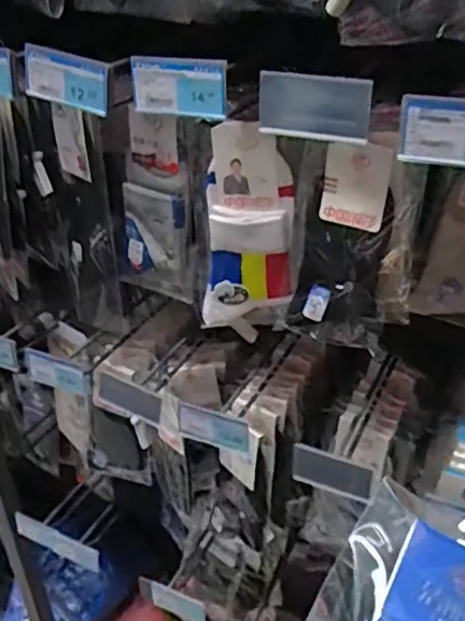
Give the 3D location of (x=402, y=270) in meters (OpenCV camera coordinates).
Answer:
(0.168, -0.040, 0.643)

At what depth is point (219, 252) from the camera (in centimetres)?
68.9

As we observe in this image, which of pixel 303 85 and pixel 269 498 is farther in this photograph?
pixel 269 498

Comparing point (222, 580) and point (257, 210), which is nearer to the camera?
point (257, 210)

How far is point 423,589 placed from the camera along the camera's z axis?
0.378 m

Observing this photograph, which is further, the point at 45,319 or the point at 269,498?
the point at 45,319

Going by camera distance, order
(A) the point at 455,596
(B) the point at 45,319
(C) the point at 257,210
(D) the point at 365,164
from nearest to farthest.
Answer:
(A) the point at 455,596, (D) the point at 365,164, (C) the point at 257,210, (B) the point at 45,319

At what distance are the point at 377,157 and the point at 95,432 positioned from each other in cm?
58.6

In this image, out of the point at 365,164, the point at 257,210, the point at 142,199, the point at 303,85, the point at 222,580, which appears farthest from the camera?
the point at 222,580

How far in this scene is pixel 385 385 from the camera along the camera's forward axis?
2.648 feet

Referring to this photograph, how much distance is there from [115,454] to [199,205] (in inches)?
17.38

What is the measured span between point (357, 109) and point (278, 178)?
0.678ft

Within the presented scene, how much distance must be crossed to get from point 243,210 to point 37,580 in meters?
1.081

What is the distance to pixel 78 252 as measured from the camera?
80.7 centimetres

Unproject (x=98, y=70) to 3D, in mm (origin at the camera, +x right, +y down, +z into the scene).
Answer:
(-108, -193, 521)

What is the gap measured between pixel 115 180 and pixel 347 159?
29.6 cm

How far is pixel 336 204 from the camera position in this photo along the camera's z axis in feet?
1.989

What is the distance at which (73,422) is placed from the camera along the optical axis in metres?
1.000

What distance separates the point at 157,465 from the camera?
95.3 cm

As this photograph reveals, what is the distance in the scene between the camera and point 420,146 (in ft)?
1.392

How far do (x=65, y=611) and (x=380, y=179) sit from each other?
46.78 inches

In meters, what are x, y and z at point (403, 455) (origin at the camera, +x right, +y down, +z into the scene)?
(0.198, 0.167, 0.762)

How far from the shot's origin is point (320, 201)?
611 millimetres
